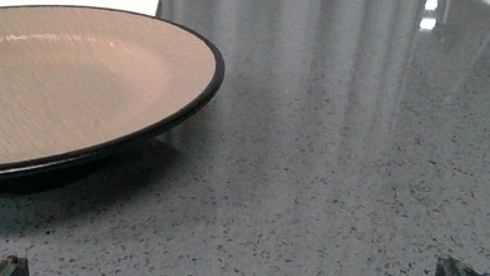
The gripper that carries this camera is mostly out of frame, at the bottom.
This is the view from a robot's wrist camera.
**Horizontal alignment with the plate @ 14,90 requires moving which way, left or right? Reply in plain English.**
Confirmed: left.

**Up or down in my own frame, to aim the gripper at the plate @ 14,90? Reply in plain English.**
Shift down.

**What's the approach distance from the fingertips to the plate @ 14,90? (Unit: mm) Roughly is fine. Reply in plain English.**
203 mm along the approach axis.

